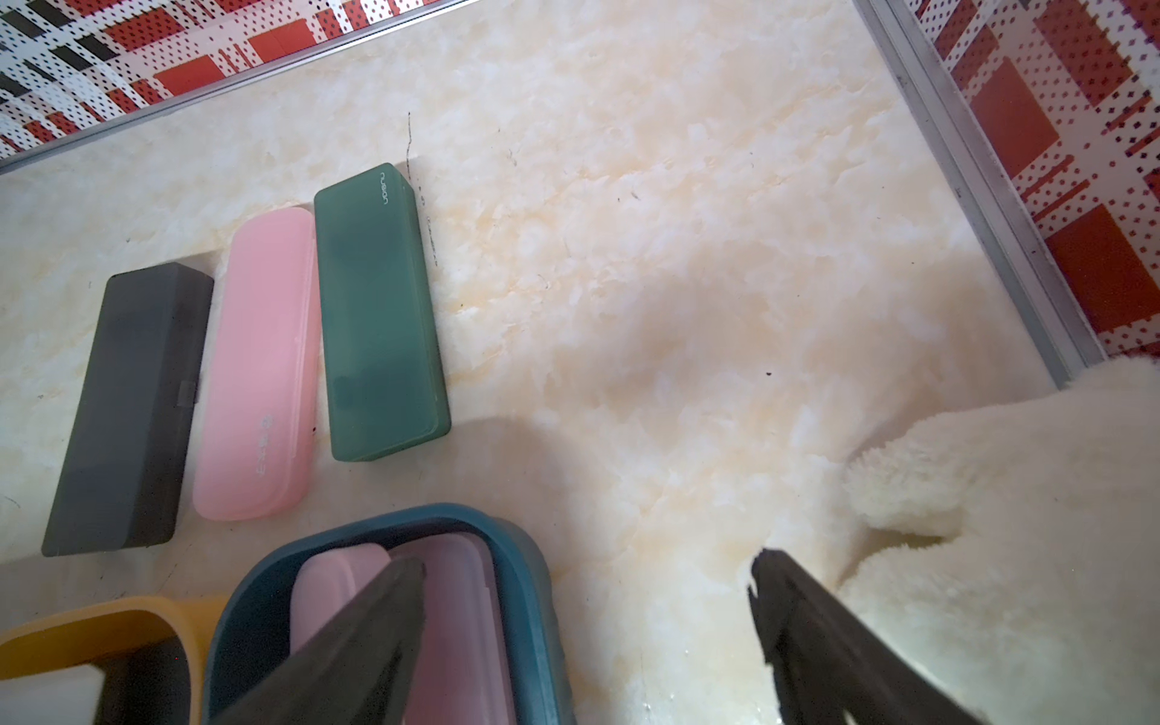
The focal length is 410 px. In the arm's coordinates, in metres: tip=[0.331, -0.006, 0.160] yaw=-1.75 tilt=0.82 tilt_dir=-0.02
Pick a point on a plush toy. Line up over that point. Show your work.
Plush toy: at (1003, 534)
Spot straight below the gripper: (636, 546)
Error right in the image ~ 0.133 m
Error up in the image ~ 0.010 m
Image right, in the arm's axes = (cos(yaw), sin(yaw)) = (cos(-1.75), sin(-1.75)) = (-0.178, -0.984)
Image up, in the arm's axes = (-sin(yaw), cos(yaw)) = (0.984, -0.178)
Move = error right * image right + error up * image up = 0.133 * (-0.178, -0.984) + 0.010 * (0.984, -0.178) = (-0.014, -0.133) m
Target = tip + move = (0.331, -0.006) + (-0.014, -0.133) = (0.317, -0.139) m
Distance to move = sqrt((-0.014)**2 + (-0.133)**2) = 0.134 m
Lined up before moving (within 0.02 m)? 0.134 >= 0.02, so no
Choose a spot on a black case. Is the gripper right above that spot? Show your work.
Black case: at (129, 409)
Spot straight below the gripper: (636, 546)
Error right in the image ~ -0.367 m
Error up in the image ~ 0.082 m
Image right, in the arm's axes = (cos(yaw), sin(yaw)) = (cos(-1.75), sin(-1.75)) = (-0.178, -0.984)
Image up, in the arm's axes = (-sin(yaw), cos(yaw)) = (0.984, -0.178)
Move = error right * image right + error up * image up = -0.367 * (-0.178, -0.984) + 0.082 * (0.984, -0.178) = (0.146, 0.347) m
Target = tip + move = (0.331, -0.006) + (0.146, 0.347) = (0.477, 0.341) m
Distance to move = sqrt(0.146**2 + 0.347**2) = 0.376 m
Lined up (within 0.02 m)? 0.376 >= 0.02, so no
